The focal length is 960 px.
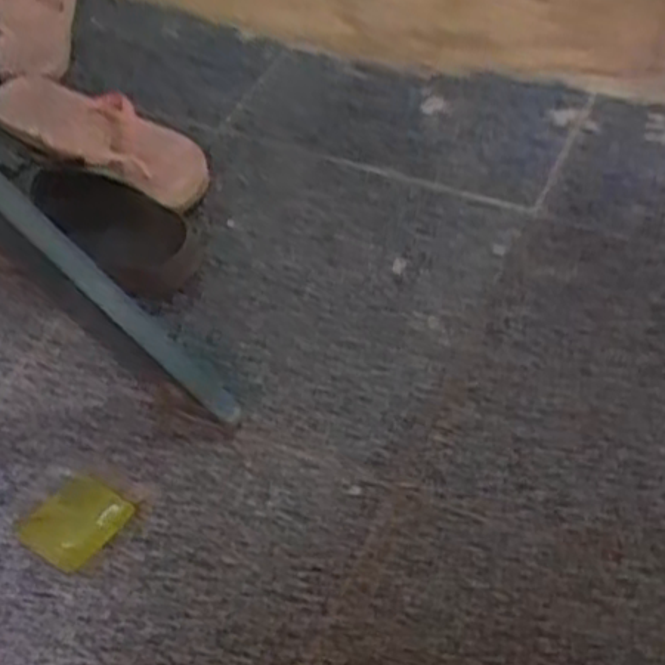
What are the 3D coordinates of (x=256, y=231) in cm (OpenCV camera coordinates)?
(-6.3, -8.3, 82.3)

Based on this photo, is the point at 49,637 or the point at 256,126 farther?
the point at 256,126

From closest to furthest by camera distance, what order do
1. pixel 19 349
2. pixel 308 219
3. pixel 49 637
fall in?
1. pixel 49 637
2. pixel 19 349
3. pixel 308 219

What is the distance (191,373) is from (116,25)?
0.53 meters

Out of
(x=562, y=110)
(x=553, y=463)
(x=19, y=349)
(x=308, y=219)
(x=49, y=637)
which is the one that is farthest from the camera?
(x=562, y=110)

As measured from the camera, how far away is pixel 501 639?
569 mm

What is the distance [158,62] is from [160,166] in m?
0.20

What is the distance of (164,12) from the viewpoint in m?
1.11

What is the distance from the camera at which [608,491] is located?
0.64m

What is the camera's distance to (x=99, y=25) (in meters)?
1.06

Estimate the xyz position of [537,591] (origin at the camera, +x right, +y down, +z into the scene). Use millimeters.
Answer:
(128, 162, 587)

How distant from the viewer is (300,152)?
90.4 centimetres

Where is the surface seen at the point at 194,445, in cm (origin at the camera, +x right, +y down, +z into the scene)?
(-9.8, 8.0, 67.9)

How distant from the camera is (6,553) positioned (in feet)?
2.04

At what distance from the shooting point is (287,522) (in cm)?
63.3

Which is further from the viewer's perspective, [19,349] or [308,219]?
[308,219]

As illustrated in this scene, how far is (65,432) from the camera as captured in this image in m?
0.69

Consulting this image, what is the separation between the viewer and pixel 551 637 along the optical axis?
56.7cm

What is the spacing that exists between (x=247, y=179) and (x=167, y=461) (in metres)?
0.29

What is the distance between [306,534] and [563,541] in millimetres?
168

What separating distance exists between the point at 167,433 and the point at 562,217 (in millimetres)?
379

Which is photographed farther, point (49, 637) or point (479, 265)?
point (479, 265)

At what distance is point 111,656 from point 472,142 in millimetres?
557
